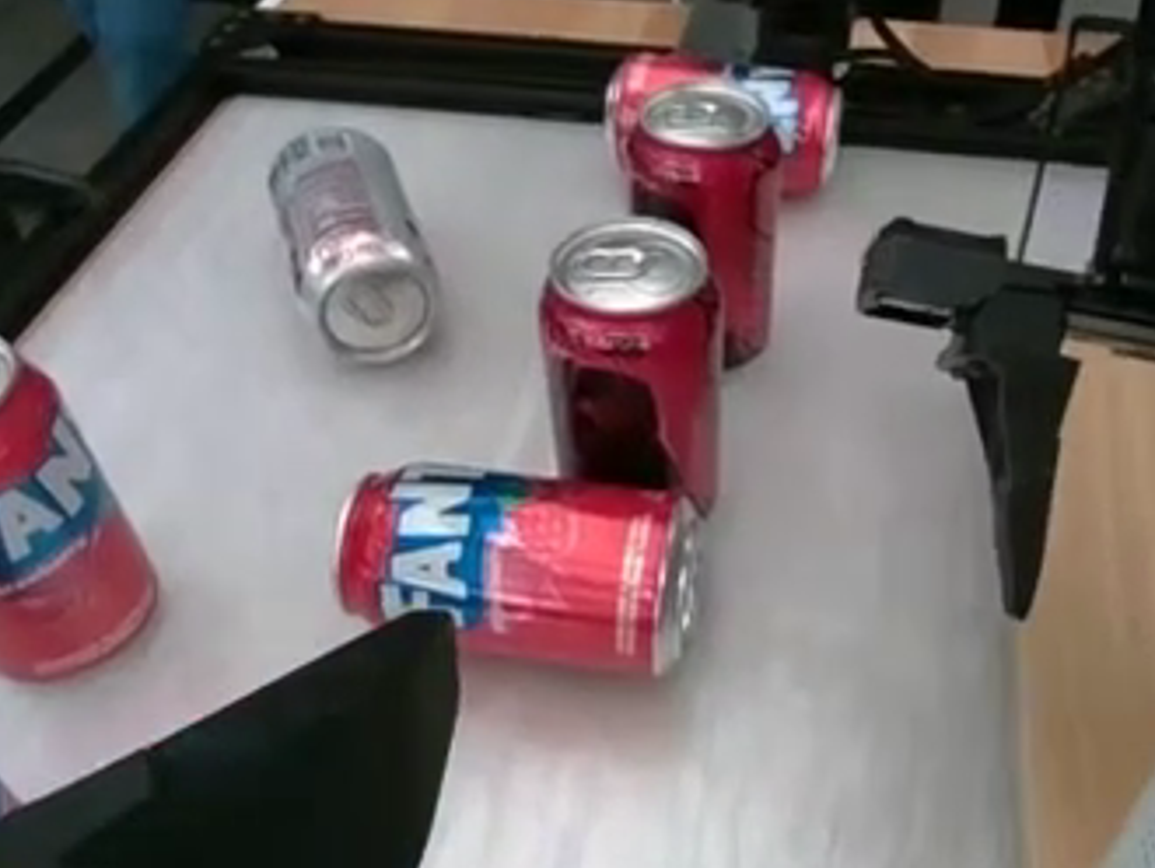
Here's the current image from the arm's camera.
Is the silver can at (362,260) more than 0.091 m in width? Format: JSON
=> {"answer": false}
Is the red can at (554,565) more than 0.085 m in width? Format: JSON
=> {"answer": false}
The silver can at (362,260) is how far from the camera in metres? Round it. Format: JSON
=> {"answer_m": 0.49}
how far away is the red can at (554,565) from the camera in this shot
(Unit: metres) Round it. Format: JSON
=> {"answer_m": 0.38}
